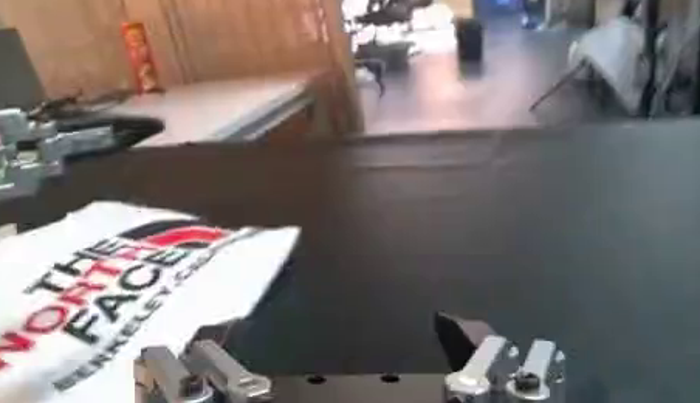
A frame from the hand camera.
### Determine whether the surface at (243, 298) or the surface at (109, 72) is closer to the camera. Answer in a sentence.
Of the surface at (243, 298) and the surface at (109, 72), the one in front from the camera's view is the surface at (243, 298).

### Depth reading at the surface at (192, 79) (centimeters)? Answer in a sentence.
Relative to the camera, the surface at (192, 79) sits at a depth of 163.5 centimeters.

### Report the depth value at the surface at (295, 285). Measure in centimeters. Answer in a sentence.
The scene depth at the surface at (295, 285) is 39.9 centimeters.

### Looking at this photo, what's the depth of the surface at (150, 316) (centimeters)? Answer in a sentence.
From where the picture was taken, the surface at (150, 316) is about 35.7 centimeters away.

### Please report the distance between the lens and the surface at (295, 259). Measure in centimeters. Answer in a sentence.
From where the picture was taken, the surface at (295, 259) is about 43.7 centimeters away.

